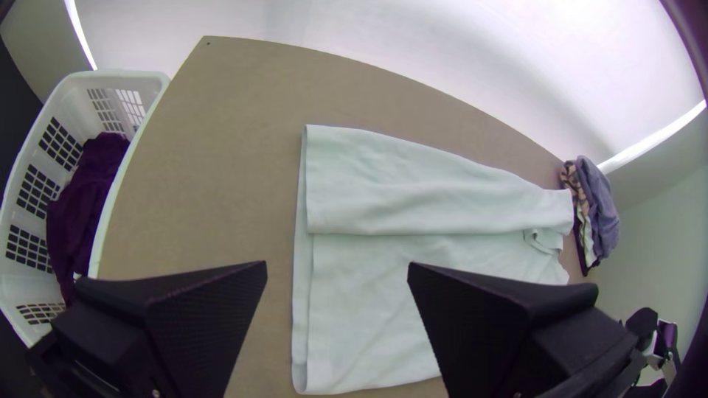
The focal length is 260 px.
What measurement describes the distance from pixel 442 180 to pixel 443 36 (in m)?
0.29

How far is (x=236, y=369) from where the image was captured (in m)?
0.23

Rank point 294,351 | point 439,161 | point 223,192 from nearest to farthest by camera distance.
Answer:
point 294,351 → point 223,192 → point 439,161

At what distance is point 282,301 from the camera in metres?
0.27

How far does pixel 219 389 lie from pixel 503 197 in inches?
18.73

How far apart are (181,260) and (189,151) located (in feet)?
0.47

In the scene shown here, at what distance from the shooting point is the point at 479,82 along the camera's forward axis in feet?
1.53

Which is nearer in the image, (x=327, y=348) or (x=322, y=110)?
(x=327, y=348)

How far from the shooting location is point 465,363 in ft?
0.20

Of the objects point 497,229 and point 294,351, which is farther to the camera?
point 497,229

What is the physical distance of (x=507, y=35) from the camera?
1.092ft

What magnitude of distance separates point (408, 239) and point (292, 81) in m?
0.30

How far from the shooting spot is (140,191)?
10.31 inches

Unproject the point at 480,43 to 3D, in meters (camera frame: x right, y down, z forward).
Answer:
(0.288, -0.321, 0.372)

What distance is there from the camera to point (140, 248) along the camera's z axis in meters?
0.24

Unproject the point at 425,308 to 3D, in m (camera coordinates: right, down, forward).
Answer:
(0.035, 0.042, 0.091)

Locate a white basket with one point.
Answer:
(74,80)

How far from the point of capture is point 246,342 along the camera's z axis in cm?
24.5
